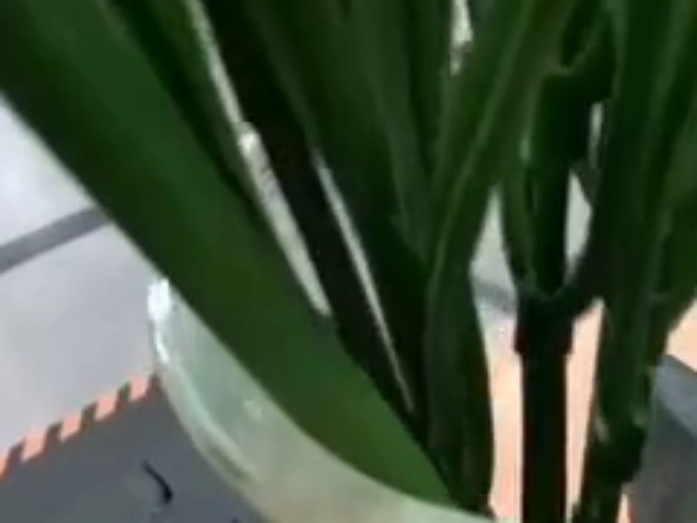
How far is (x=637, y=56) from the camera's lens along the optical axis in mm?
66

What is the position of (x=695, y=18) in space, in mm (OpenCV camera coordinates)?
(24, -17, 63)

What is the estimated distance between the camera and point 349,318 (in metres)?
0.073

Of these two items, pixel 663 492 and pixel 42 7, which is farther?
pixel 663 492

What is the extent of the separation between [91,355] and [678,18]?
174.6cm

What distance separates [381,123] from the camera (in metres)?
0.067

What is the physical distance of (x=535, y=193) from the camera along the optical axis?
7.4cm

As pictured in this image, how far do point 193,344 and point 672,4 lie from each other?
0.042 m

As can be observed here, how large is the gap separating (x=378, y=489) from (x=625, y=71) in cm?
3.4

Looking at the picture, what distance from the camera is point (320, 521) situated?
63mm

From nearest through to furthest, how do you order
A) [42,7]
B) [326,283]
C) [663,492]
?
[42,7]
[326,283]
[663,492]

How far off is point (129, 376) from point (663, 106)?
169.1 centimetres

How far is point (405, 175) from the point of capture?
0.069 m

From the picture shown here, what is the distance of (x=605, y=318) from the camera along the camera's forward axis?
0.078 m

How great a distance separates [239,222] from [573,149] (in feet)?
0.090

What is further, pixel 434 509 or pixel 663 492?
pixel 663 492

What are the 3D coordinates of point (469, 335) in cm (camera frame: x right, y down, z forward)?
(1.0, 0.6, 7.7)

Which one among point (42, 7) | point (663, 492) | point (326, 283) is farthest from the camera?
point (663, 492)

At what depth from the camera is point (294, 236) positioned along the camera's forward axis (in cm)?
7.0

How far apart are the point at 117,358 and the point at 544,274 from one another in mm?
1711

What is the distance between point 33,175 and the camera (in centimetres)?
214.7

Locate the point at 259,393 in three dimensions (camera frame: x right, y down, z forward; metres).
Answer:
(-0.006, 0.009, 0.068)
